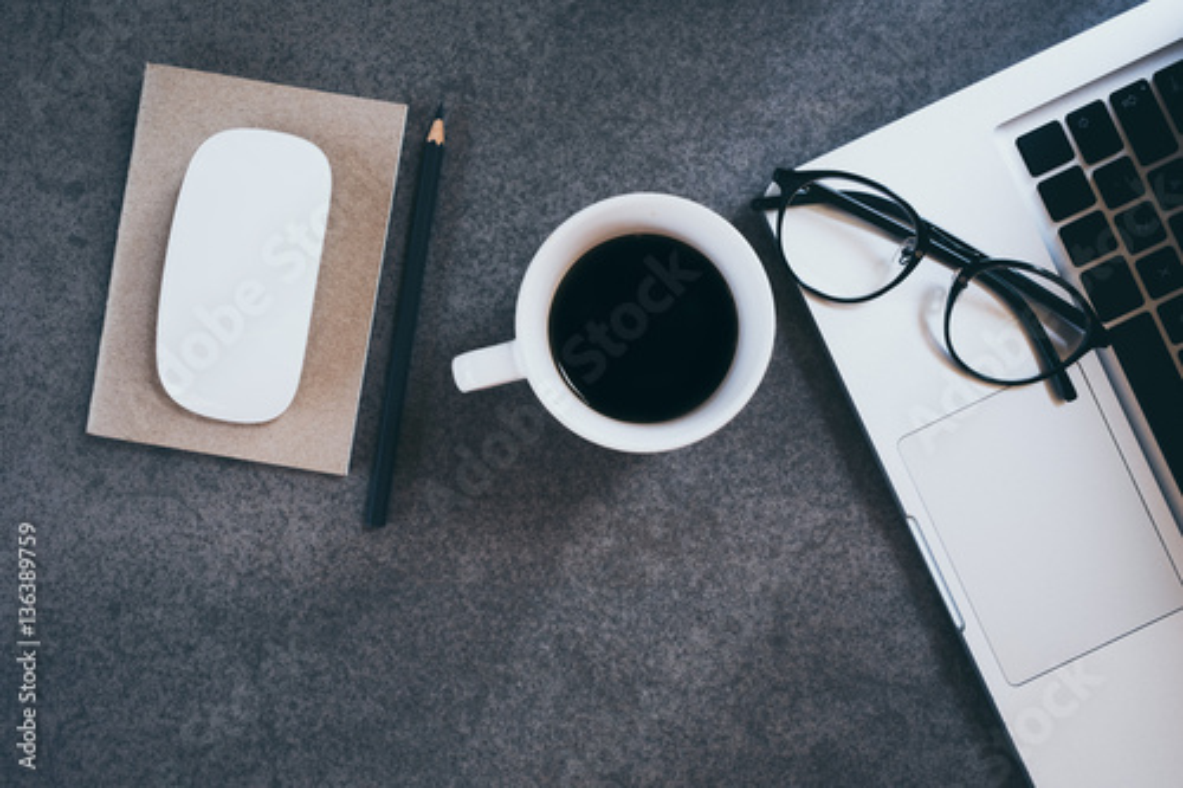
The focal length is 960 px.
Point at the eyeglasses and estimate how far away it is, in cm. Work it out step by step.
Location: (890, 247)
Edge pixels: (758, 199), (1103, 346)
Apparent size = sqrt((1103 - 758)**2 + (346 - 199)**2) = 375 px
Real size ~ 14.3 cm
Distance = focal length * real size / apparent size = 960 * 14.3 / 375 = 36.6 cm
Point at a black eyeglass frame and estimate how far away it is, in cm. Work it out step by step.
Location: (957, 259)
Edge pixels: (777, 178), (1094, 349)
Apparent size = sqrt((1094 - 777)**2 + (349 - 178)**2) = 360 px
Real size ~ 13.6 cm
Distance = focal length * real size / apparent size = 960 * 13.6 / 360 = 36.3 cm
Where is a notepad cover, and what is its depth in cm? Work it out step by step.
Location: (339, 273)
Edge pixels: (216, 453), (278, 88)
Apparent size = sqrt((278 - 216)**2 + (453 - 88)**2) = 370 px
Real size ~ 15.0 cm
Distance = focal length * real size / apparent size = 960 * 15.0 / 370 = 38.9 cm
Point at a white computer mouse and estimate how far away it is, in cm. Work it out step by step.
Location: (242, 275)
Edge pixels: (218, 417), (266, 131)
Apparent size = sqrt((266 - 218)**2 + (417 - 131)**2) = 290 px
Real size ~ 11.5 cm
Distance = focal length * real size / apparent size = 960 * 11.5 / 290 = 38.1 cm
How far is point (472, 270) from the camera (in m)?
0.39
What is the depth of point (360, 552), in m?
0.39
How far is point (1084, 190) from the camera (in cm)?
35.0
